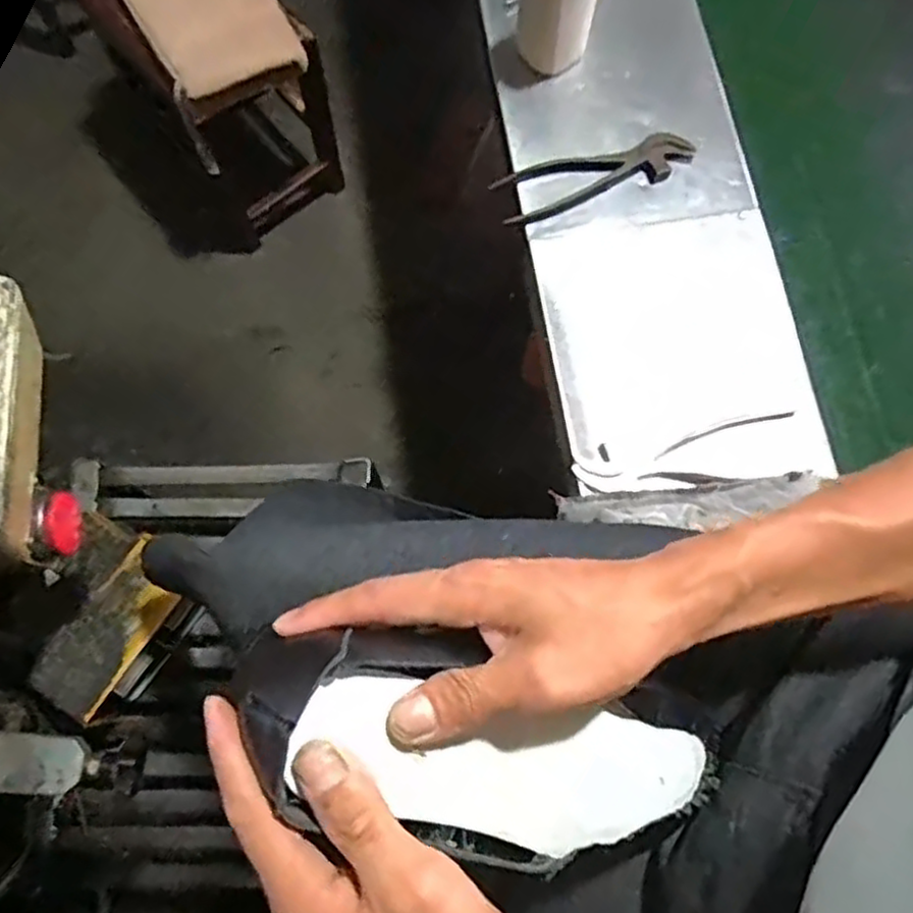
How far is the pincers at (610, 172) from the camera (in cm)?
69.7
